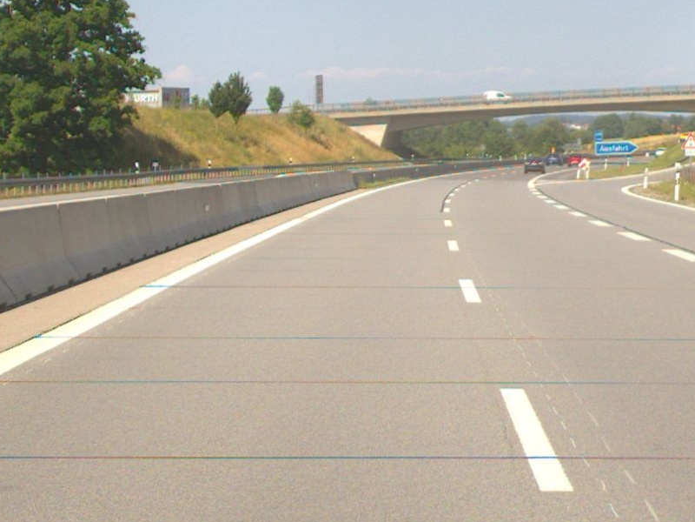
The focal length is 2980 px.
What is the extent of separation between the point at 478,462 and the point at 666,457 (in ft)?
3.27

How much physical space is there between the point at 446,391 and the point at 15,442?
156 inches

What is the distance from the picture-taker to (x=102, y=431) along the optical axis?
53.9 feet

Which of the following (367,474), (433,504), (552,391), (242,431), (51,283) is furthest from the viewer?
(51,283)

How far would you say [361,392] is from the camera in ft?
62.3

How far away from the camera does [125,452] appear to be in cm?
1522

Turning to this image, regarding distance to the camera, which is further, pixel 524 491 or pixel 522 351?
pixel 522 351

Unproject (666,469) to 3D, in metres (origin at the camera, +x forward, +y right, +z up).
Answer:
(14.50, 1.56, -1.01)

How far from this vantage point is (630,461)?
1491 cm

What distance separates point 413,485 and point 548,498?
74 centimetres

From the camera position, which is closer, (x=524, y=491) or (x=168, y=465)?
(x=524, y=491)

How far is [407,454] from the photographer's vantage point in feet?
50.2

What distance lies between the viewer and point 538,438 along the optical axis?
16.1 meters

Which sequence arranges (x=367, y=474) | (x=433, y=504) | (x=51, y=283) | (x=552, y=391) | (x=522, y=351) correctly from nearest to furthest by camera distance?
(x=433, y=504) < (x=367, y=474) < (x=552, y=391) < (x=522, y=351) < (x=51, y=283)

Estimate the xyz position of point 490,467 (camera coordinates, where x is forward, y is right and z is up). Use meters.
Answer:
(14.53, 0.70, -1.00)

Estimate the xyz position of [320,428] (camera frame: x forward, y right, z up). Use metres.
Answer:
(16.61, -0.15, -0.92)

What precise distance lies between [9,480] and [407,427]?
3.28 meters

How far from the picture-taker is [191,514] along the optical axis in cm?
1273

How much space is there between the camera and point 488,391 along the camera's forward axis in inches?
749

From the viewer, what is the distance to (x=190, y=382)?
19.7 metres

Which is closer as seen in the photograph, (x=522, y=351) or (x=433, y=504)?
(x=433, y=504)

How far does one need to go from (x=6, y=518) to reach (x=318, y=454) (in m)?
2.93

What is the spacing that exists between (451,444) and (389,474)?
1493mm
